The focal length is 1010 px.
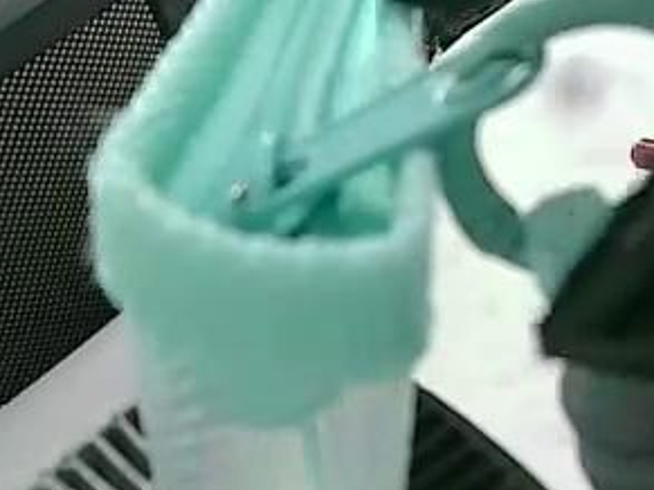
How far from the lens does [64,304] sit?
1.662 ft

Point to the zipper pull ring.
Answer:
[630,3]

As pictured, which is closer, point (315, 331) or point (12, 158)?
point (315, 331)

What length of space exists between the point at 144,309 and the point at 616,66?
1.357 feet

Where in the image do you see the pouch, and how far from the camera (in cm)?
(261, 273), 7.8 cm

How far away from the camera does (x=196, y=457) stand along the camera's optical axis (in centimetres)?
9.2

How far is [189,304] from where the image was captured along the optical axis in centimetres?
8.0

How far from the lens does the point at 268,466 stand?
0.292ft

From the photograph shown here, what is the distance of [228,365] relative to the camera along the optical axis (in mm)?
82

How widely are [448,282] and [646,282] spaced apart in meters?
0.323

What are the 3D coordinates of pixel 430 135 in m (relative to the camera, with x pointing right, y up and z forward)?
(0.009, 0.010, 0.089)

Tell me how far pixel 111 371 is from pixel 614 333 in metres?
0.402

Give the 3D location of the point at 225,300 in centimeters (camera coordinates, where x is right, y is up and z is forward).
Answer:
(-0.8, -0.4, 7.9)

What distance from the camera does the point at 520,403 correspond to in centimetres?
32.1

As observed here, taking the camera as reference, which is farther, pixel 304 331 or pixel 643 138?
pixel 643 138

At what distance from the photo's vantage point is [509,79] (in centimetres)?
8.7

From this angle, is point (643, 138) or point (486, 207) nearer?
point (486, 207)

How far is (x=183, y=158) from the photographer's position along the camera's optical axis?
88mm

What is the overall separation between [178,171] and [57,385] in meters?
0.396
